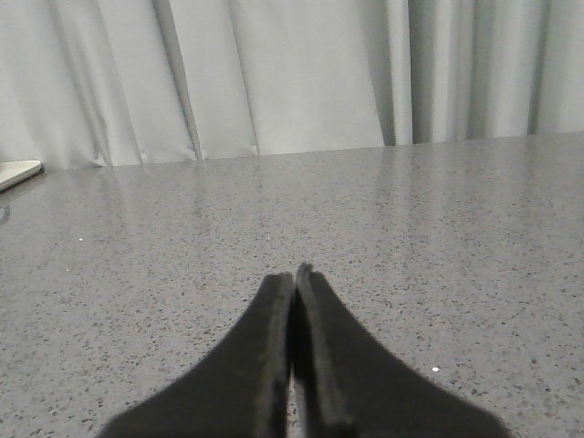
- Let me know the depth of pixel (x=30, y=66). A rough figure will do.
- ~65 cm.
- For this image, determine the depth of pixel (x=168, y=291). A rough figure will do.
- ~33 cm.
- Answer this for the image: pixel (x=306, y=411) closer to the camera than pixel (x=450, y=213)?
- Yes.
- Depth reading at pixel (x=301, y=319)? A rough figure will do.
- ~10 cm.
